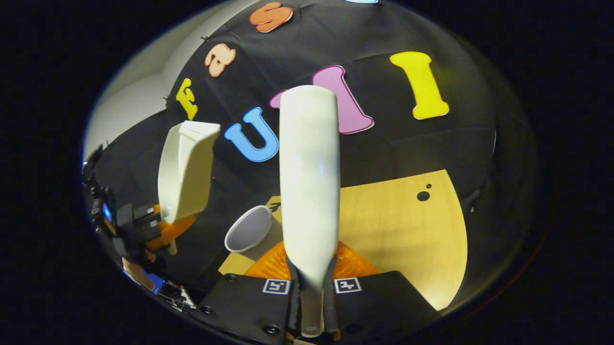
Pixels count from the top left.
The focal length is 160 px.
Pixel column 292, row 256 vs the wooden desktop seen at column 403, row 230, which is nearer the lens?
pixel column 292, row 256
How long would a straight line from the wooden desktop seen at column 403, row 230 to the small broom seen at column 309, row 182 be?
approximately 51.5 centimeters
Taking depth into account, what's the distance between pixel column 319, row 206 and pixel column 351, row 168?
approximately 61.3 centimeters
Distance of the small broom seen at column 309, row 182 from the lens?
approximately 8.4 centimeters
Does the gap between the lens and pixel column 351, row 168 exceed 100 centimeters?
no
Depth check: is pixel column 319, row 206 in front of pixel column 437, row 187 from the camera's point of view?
yes
